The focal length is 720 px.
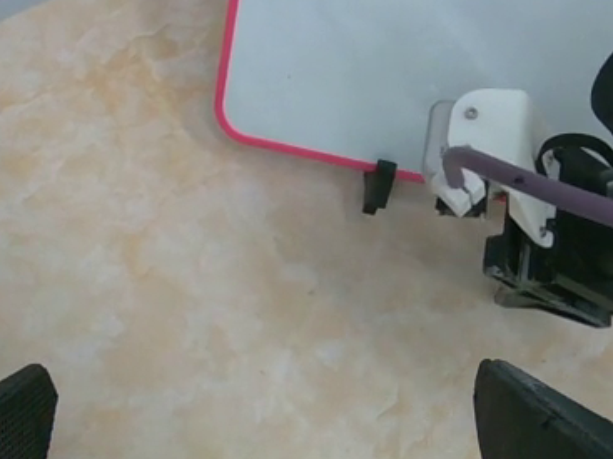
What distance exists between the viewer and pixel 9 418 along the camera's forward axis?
11.4cm

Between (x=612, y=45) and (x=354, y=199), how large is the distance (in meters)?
0.19

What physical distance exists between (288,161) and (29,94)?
0.643 ft

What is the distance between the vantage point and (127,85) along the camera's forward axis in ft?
1.76

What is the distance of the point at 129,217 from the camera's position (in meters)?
0.49

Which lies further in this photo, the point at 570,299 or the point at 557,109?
the point at 557,109

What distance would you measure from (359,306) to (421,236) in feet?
0.23

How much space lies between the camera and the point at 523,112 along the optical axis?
13.69 inches

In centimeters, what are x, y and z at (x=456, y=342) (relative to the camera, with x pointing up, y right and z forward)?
(-7.6, 9.9, 48.2)

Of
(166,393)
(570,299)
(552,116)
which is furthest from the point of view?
(552,116)

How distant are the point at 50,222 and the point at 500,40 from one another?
31.6cm

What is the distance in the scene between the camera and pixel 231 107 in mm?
495

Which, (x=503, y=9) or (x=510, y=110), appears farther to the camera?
(x=503, y=9)

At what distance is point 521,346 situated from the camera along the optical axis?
486 mm

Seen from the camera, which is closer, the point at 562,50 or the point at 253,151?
the point at 562,50

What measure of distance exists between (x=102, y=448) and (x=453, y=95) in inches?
12.38

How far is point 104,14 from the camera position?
0.56 metres

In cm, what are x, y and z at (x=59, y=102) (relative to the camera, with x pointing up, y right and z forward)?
(9.2, -18.1, 52.5)

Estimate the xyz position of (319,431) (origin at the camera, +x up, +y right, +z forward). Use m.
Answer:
(-0.128, 0.008, 0.450)

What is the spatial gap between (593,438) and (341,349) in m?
0.38

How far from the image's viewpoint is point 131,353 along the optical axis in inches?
18.04

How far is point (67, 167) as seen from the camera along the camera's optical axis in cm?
50.5

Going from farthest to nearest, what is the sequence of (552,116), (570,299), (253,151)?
(253,151) → (552,116) → (570,299)
